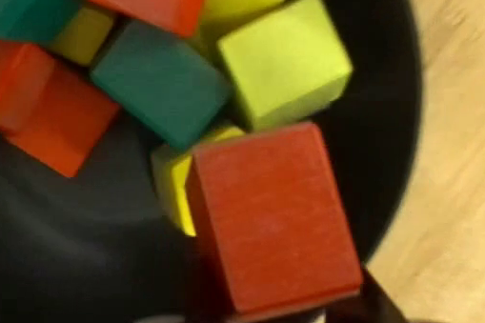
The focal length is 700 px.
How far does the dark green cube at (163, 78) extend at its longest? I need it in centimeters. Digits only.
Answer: 4.0
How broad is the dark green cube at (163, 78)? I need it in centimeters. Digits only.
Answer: 2.8
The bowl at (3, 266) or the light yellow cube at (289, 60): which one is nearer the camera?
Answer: light yellow cube
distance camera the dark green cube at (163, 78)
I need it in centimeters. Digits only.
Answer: 22.1
